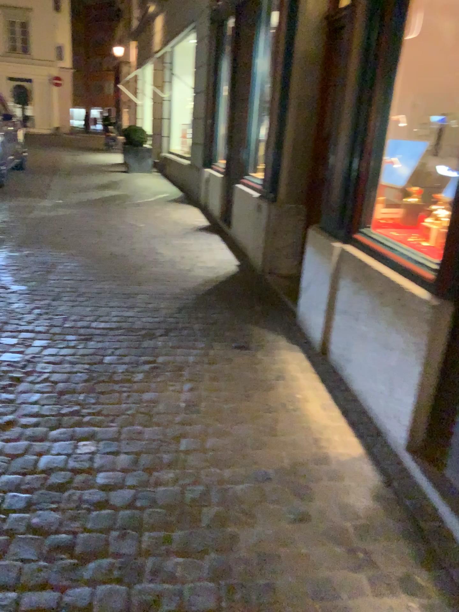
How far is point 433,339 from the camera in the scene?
2.05 metres

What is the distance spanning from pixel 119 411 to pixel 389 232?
1.77 m

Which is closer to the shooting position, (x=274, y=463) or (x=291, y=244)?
(x=274, y=463)

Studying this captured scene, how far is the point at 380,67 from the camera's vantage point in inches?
106

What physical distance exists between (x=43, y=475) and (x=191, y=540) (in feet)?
2.20

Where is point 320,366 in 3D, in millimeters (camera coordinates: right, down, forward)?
(565, 409, 3117)

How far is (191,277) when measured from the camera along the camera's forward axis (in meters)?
4.55

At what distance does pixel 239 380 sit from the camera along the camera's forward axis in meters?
2.86

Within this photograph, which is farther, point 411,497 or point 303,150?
point 303,150

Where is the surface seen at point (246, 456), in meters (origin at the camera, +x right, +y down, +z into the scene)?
(0.08, 0.68, 2.20)

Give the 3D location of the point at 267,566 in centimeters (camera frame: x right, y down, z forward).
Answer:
(13, 87, 166)

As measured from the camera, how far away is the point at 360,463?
2188 millimetres

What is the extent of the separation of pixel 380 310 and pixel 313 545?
122 cm

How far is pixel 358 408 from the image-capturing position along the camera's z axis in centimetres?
265

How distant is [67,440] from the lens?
2.23m

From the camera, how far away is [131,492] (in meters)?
1.94

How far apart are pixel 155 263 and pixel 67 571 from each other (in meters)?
3.52

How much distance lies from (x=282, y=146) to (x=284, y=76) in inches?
23.3

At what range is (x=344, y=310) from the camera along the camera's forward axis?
302 centimetres

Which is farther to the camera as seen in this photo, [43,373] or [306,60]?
[306,60]

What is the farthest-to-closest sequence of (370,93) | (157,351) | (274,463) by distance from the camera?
(157,351)
(370,93)
(274,463)

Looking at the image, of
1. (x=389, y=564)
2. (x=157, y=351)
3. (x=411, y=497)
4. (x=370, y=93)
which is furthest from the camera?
(x=157, y=351)

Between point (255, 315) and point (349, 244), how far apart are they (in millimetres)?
1048
